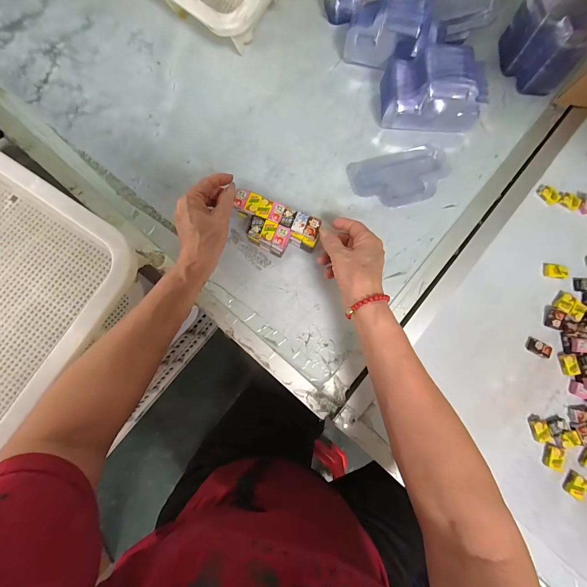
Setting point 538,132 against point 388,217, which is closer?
point 388,217

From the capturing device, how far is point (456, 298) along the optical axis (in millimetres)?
404

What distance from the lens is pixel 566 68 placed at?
0.435 meters

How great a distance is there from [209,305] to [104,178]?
0.246m

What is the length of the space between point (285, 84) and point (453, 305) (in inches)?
17.09

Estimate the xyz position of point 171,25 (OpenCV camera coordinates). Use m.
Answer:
(-0.198, -0.437, 0.477)

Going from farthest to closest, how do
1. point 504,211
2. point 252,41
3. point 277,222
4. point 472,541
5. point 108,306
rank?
point 252,41 > point 504,211 > point 277,222 > point 108,306 > point 472,541

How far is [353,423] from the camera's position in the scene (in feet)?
1.200

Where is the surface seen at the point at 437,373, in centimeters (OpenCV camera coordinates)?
(18.9, 10.5, 38.5)

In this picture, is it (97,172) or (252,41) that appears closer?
(97,172)

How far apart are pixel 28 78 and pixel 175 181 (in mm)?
298

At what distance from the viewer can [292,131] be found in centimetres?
44.2

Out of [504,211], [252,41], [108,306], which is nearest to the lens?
[108,306]

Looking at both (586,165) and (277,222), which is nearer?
(277,222)

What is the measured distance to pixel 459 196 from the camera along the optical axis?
42.7 centimetres

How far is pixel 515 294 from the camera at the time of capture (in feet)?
1.337

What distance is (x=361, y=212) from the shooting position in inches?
16.39

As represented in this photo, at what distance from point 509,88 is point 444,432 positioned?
21.71 inches

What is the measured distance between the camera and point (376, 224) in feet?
1.354

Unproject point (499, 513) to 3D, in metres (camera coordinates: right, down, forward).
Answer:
(0.155, 0.165, 0.220)

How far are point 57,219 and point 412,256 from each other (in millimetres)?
470

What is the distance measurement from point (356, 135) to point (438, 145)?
0.124m

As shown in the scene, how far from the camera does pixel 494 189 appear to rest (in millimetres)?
434
